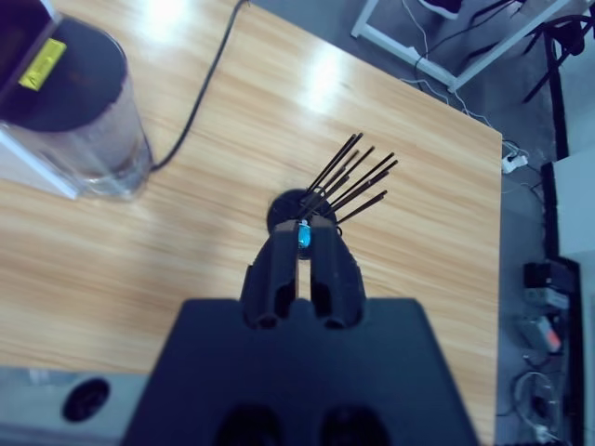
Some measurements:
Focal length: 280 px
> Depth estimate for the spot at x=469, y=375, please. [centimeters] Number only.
45.6
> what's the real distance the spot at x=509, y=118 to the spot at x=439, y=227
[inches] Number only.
77.3
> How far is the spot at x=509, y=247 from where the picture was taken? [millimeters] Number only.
1610
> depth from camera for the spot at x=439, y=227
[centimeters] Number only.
50.6
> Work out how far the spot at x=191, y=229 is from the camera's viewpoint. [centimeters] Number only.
37.0
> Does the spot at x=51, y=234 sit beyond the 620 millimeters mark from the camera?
No.
